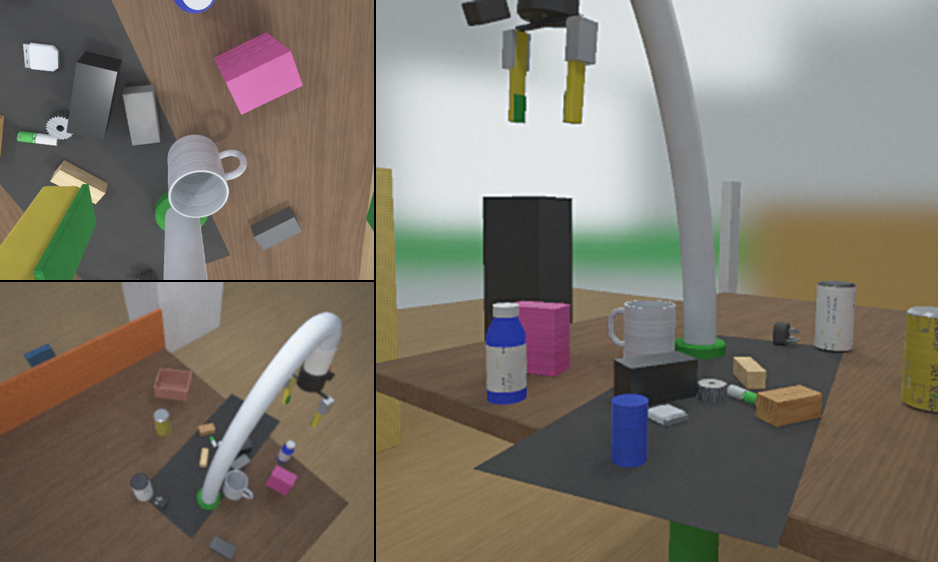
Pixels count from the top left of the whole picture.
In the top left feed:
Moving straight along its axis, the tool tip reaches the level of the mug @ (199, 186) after 31.7cm.
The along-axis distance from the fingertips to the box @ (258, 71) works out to 25.1cm.
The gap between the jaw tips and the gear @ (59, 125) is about 38.8cm.
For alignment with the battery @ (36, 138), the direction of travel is left.
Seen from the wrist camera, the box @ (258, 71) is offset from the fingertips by 4.8cm right.
